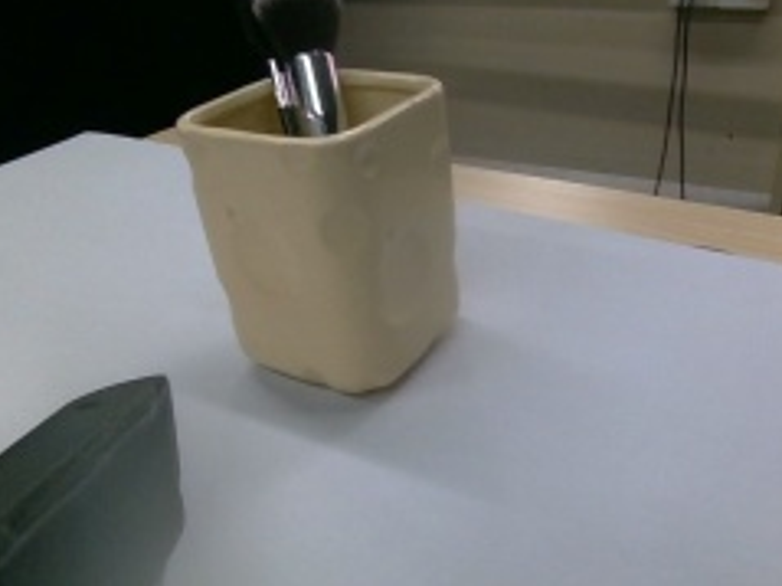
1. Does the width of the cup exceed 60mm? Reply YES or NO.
YES.
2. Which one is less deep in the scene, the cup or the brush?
The cup.
